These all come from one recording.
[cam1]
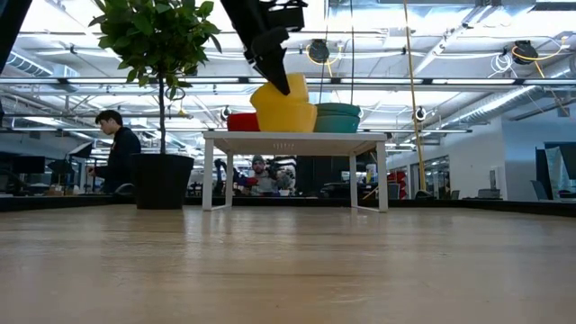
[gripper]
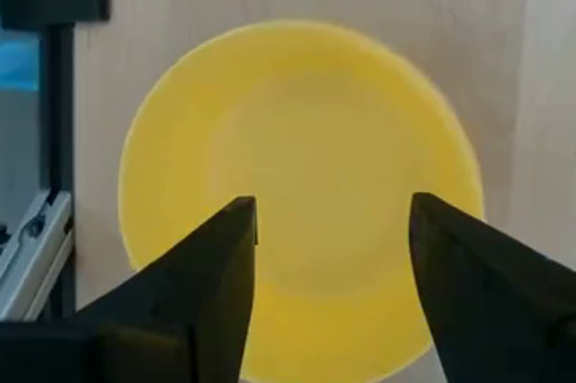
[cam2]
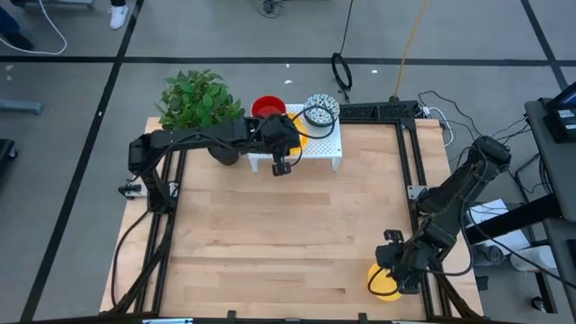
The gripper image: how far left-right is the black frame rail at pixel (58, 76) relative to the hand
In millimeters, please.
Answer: Maybe 109 millimeters to the left.
